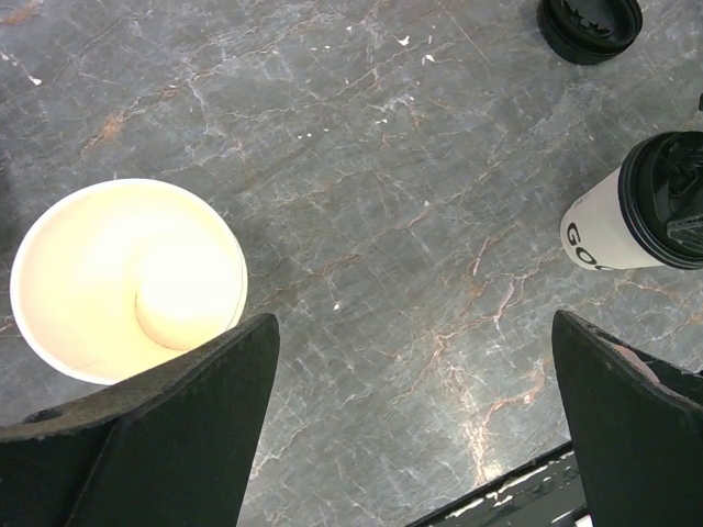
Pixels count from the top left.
forward reach from the jaw tips to the black lid at column 591, row 27 (centimeters): 34.4
the cup at column 129, row 271 forward separation from the gripper tips along the approach axis (centimeters): 9.0
the cup at column 129, row 271 lateral offset from the gripper axis (centimeters): left by 16.4
the black lid at column 591, row 27 left/right from fingers (centimeters): right by 15.6
